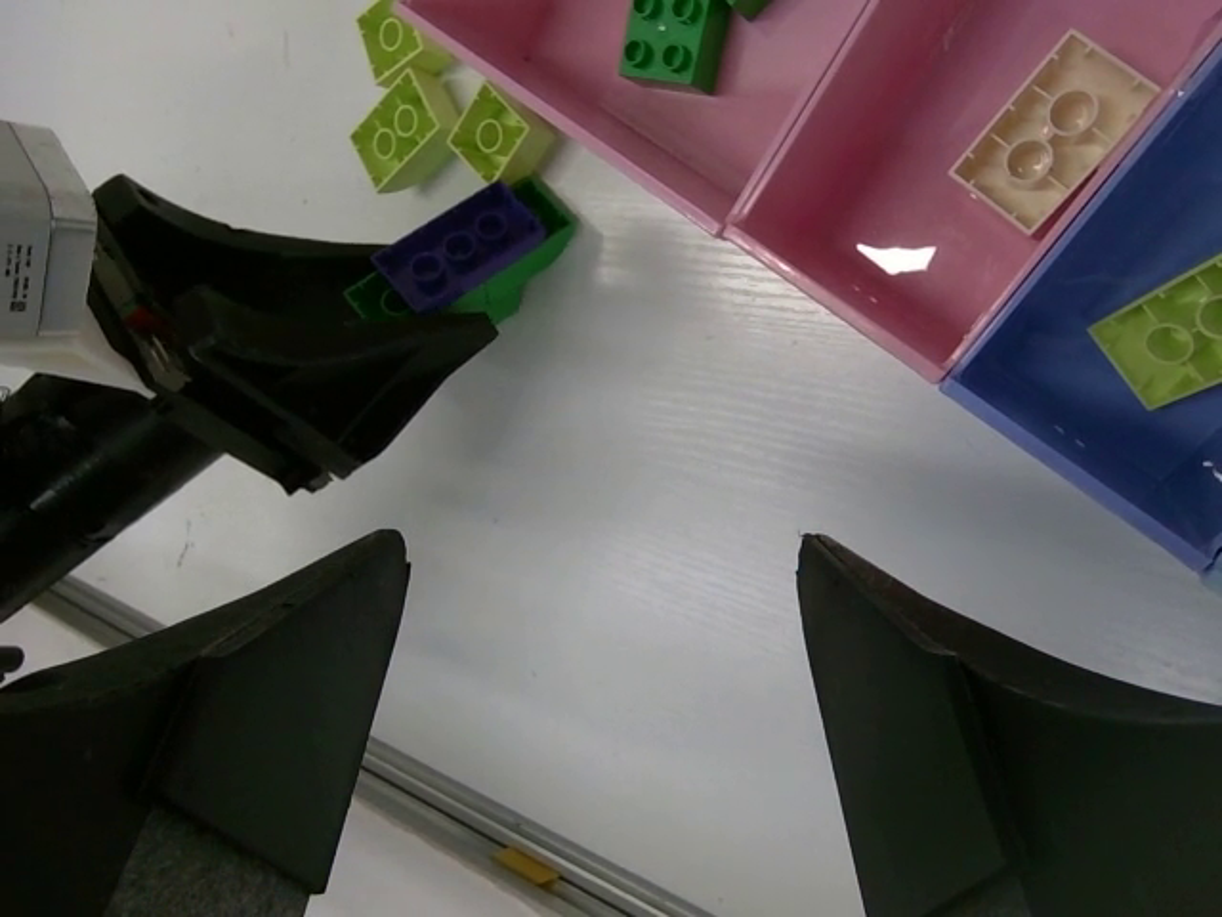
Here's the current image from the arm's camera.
Toward which side of the image, left or right, must the pink tray seen at (837, 123) move to be horizontally centred? Format: JSON -> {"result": "left"}
Going by the photo, to move the dark blue lego seen at (455, 253) to where the pink tray seen at (837, 123) is, would you go right or left? Format: JSON -> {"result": "right"}
